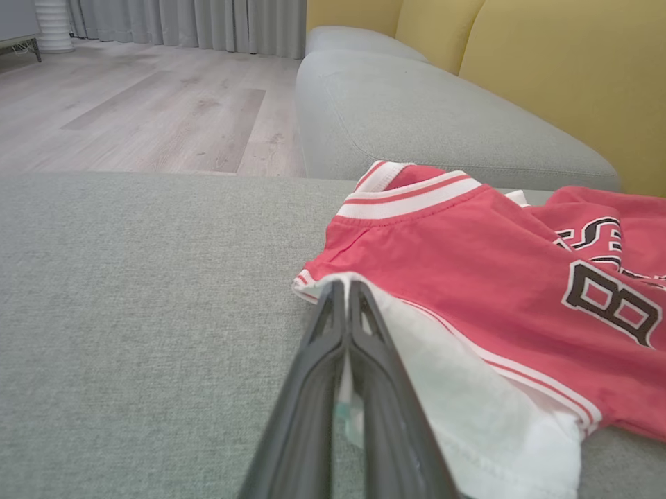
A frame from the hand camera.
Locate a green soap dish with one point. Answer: This image doesn't seem to have a green soap dish in it.
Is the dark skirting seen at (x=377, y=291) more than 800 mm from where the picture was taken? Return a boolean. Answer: The camera can't see the dark skirting from here.
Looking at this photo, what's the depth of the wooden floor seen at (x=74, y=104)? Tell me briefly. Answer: 1585 mm, roughly.
